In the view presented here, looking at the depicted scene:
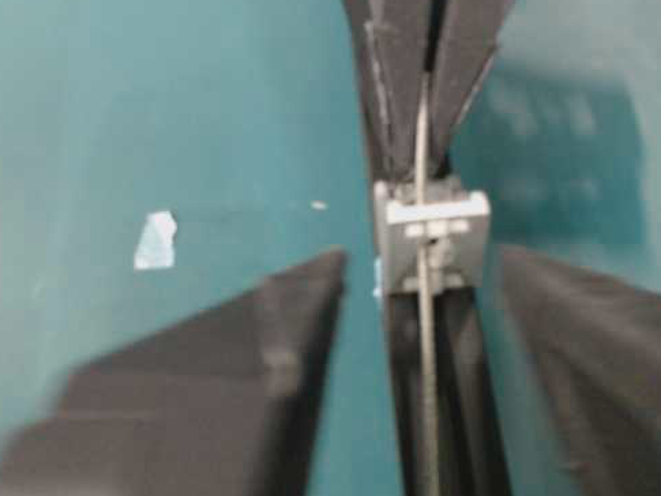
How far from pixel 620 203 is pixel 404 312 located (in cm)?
9.0

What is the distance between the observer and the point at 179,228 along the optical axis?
248 millimetres

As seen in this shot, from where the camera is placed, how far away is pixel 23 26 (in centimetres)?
30.0

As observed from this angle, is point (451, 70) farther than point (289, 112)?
No

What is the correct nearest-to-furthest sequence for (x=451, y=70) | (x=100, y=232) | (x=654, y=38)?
(x=451, y=70) < (x=100, y=232) < (x=654, y=38)

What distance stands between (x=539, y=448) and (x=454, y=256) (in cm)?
5.5

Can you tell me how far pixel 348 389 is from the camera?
217 millimetres

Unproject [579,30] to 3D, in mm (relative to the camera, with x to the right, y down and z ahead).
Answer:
(80, -69, 282)

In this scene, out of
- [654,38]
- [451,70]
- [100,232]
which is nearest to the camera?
[451,70]

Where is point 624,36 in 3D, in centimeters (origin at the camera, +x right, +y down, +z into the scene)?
(9.3, -6.7, 27.9)

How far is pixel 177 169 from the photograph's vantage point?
260 mm

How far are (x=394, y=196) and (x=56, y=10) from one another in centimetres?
17.1

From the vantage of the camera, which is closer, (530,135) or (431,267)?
(431,267)

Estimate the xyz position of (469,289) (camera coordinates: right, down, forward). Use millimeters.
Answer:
(29, 9, 187)

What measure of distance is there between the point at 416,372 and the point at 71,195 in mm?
129

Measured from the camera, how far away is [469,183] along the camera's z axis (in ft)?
0.82

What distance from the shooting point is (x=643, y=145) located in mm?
254

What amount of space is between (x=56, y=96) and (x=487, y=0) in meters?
0.17

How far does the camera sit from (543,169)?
251 mm

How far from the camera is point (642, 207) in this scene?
0.792 ft

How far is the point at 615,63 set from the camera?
0.894 ft

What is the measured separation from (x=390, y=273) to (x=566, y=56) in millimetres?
128

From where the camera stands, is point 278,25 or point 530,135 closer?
point 530,135
